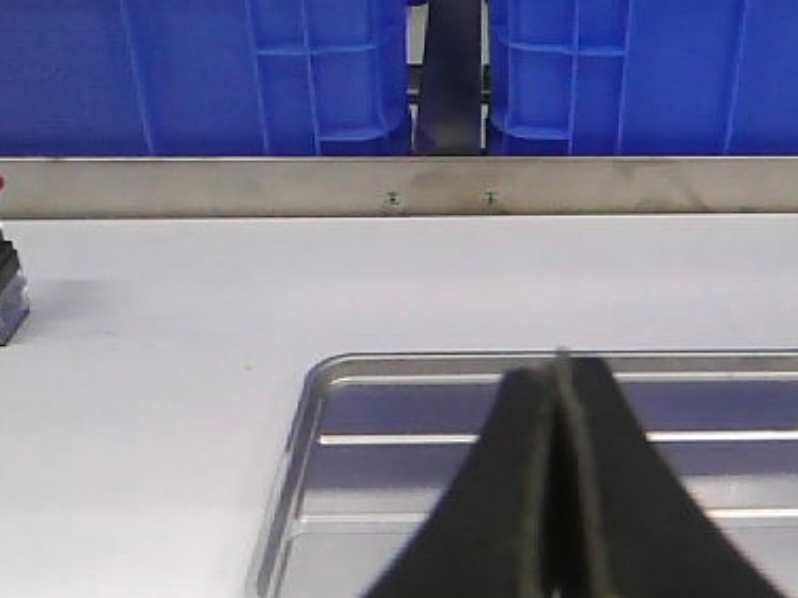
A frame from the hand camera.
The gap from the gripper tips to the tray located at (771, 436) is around 32.0cm.
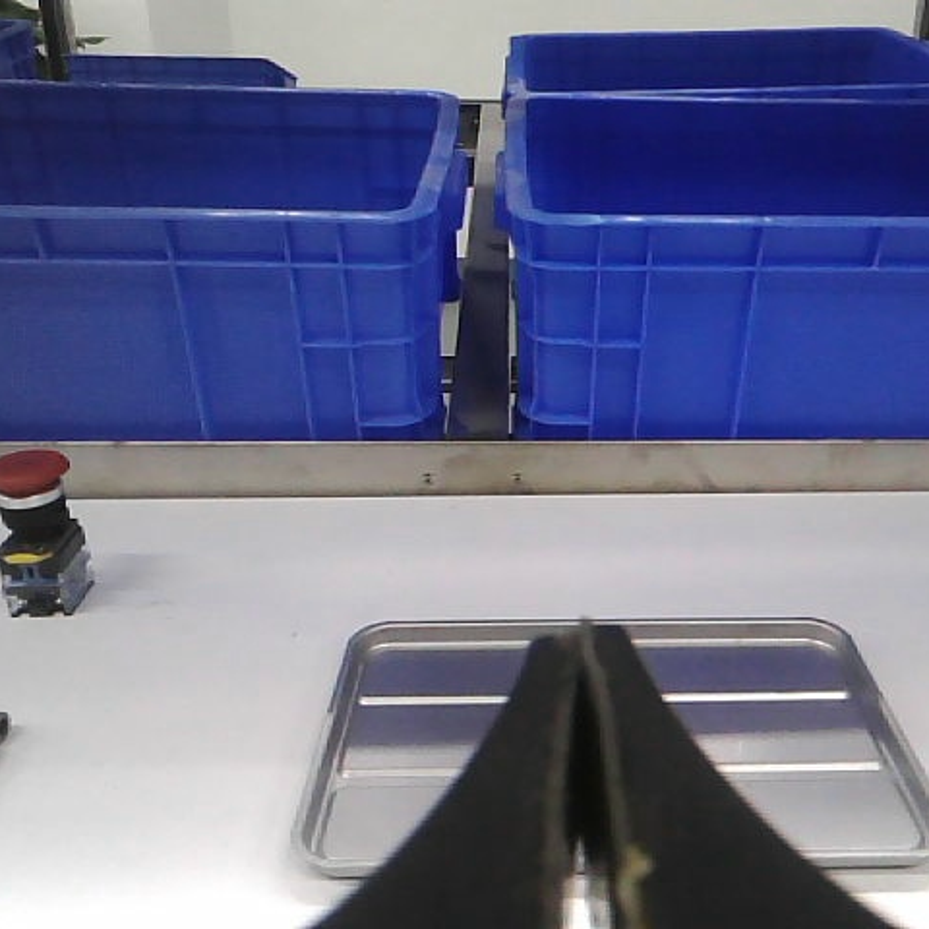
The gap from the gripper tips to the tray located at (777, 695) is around 32.1cm.
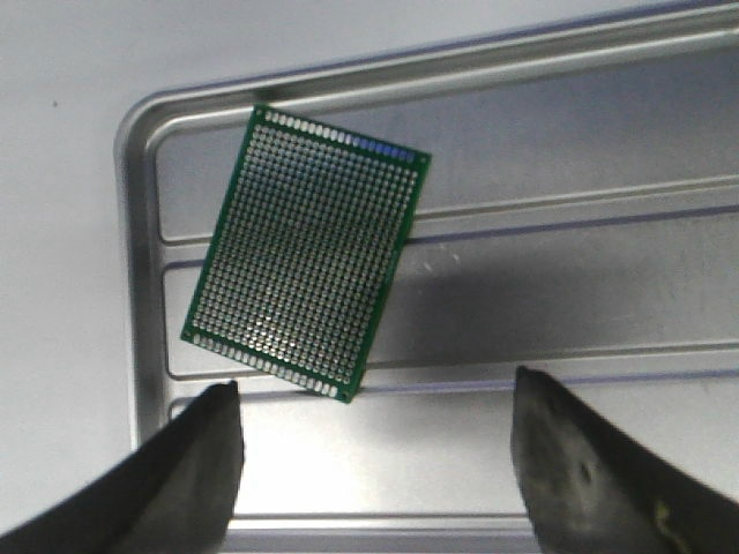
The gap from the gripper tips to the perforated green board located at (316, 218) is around 7.6cm.
